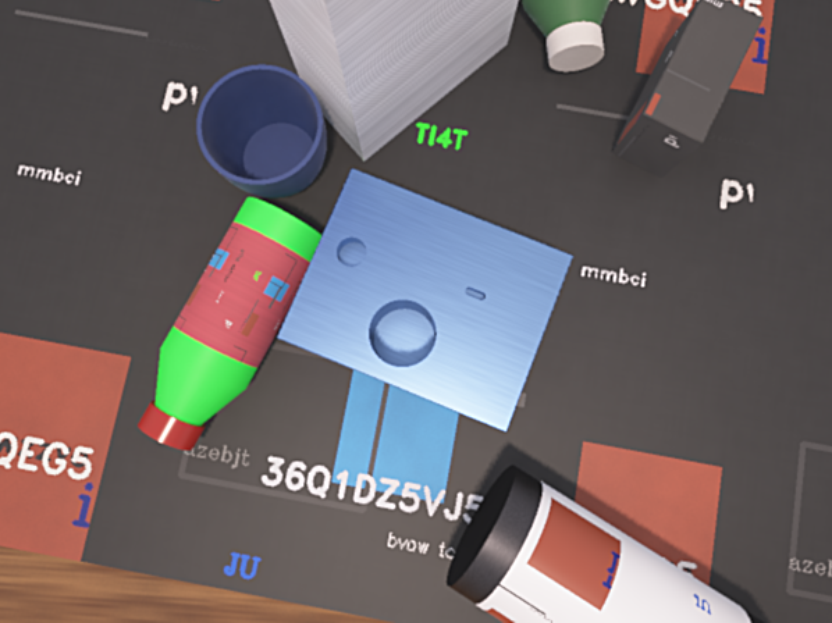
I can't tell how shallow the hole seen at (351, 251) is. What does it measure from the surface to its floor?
1.1 centimetres
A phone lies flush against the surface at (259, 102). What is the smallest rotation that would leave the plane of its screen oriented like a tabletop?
79°
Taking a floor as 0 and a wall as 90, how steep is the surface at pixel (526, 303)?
0°
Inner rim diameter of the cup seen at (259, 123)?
5.9 centimetres
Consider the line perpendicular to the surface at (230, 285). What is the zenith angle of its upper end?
5°
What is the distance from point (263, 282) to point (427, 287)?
8.3 centimetres
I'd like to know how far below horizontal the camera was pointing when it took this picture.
83°
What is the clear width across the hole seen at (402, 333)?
3.2 centimetres
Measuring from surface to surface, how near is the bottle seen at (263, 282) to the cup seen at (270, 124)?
0.3 centimetres
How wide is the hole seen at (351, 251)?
1.4 centimetres
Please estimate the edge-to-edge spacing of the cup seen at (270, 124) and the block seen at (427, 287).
2.2 centimetres
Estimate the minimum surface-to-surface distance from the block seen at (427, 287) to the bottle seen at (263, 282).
0.5 centimetres
